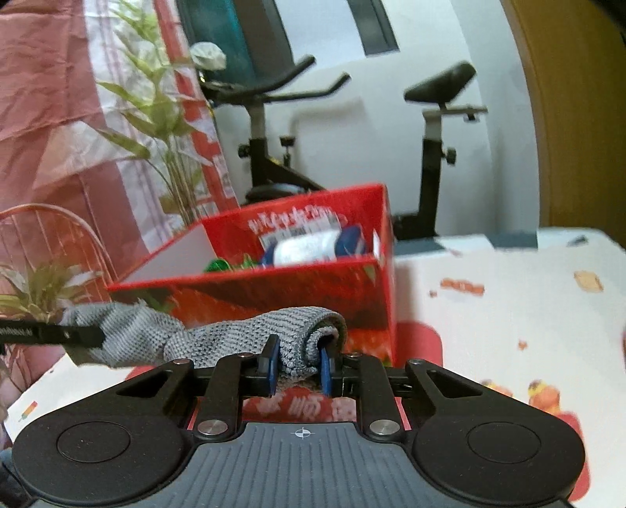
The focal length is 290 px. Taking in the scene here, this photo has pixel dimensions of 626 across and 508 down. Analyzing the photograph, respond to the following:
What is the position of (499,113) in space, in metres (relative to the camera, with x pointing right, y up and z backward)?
(0.608, 0.490, -0.643)

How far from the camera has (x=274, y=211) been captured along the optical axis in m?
0.42

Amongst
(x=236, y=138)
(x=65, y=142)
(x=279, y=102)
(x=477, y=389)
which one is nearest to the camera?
(x=477, y=389)

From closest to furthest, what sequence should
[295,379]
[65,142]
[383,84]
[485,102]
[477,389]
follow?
[477,389], [295,379], [65,142], [485,102], [383,84]

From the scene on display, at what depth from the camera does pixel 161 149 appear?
2.194 ft

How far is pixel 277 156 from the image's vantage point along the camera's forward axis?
120.8 centimetres

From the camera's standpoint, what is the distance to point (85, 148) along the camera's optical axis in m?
0.47

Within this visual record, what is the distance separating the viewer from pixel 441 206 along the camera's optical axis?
106.1 cm

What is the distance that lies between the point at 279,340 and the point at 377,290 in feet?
0.27

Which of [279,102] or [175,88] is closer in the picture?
[175,88]

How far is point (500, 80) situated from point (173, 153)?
93.5 centimetres

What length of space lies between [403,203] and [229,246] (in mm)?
860

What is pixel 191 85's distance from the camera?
2.399 feet

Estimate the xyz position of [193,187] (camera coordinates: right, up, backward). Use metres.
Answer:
(-0.309, 0.244, -0.778)

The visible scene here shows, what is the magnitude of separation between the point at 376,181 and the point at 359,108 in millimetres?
309

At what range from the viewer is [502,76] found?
0.50 meters

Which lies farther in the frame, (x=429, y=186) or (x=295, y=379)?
(x=429, y=186)

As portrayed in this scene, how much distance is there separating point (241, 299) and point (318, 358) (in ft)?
0.37

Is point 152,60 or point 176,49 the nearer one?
point 152,60

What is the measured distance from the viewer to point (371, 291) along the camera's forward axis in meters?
0.19

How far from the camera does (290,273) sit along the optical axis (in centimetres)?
19.9

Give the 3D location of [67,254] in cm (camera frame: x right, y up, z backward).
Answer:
(-47.2, 3.7, -45.1)

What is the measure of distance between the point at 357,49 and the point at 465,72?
65.4 cm
